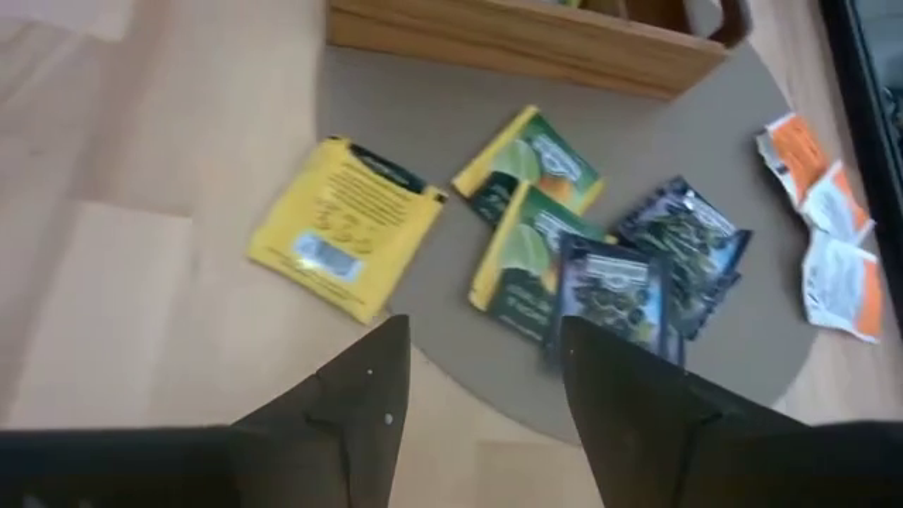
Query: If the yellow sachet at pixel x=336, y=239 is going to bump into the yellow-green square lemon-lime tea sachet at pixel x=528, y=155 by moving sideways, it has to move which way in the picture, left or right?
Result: right
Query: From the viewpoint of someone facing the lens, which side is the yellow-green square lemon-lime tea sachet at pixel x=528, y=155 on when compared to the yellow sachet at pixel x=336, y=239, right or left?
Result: left
